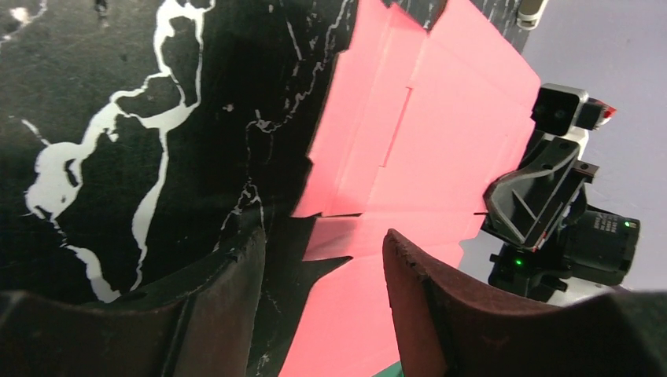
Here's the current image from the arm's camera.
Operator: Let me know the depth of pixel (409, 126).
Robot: Around 0.155 m.
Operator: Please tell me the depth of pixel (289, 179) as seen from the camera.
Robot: Around 0.170 m.
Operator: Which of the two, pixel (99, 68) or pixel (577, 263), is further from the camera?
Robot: Pixel (577, 263).
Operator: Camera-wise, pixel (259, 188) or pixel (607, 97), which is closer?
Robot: Pixel (259, 188).
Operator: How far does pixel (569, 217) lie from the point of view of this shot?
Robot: Around 0.338 m.
